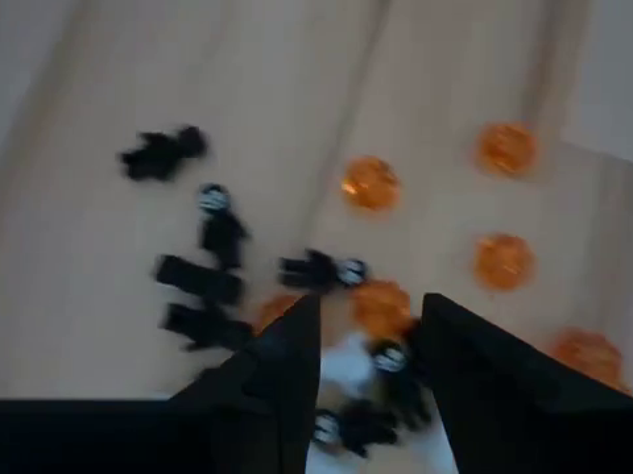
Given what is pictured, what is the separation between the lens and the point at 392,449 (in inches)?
6.72

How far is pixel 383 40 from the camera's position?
0.20 m

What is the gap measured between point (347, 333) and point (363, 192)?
5.8 cm

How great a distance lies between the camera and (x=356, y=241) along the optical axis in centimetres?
18.5

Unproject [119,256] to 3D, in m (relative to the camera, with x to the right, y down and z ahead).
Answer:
(-0.084, 0.008, 0.185)

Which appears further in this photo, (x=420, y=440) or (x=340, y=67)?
(x=340, y=67)

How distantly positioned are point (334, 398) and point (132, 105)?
0.525ft

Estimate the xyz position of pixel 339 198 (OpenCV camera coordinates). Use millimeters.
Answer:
(10, -17, 188)

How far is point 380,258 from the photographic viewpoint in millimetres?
183

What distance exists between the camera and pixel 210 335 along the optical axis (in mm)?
167

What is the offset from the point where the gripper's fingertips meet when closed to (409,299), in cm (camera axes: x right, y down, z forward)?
(2.3, 0.6, 6.0)

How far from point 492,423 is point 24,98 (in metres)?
0.23

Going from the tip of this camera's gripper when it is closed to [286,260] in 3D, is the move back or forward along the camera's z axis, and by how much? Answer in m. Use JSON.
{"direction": "forward", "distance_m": 0.064}

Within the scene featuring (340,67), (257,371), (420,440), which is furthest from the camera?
(340,67)

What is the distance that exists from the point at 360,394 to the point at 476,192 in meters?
0.10

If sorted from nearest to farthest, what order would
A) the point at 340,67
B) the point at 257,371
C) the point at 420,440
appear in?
1. the point at 257,371
2. the point at 420,440
3. the point at 340,67

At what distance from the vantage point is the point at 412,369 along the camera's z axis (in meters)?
0.16

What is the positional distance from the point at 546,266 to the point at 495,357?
131 millimetres

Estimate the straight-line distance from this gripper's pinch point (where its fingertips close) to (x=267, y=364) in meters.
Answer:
0.04

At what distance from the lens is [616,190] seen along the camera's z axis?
0.19 m

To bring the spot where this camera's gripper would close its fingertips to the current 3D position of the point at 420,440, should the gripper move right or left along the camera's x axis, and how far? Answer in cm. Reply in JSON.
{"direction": "right", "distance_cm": 2.7}

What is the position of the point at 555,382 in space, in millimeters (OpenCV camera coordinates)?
(35, 21, 61)

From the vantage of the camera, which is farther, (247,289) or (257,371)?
(247,289)

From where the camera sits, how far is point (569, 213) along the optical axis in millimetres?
185

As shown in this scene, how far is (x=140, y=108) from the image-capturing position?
0.20m

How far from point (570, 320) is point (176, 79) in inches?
8.13
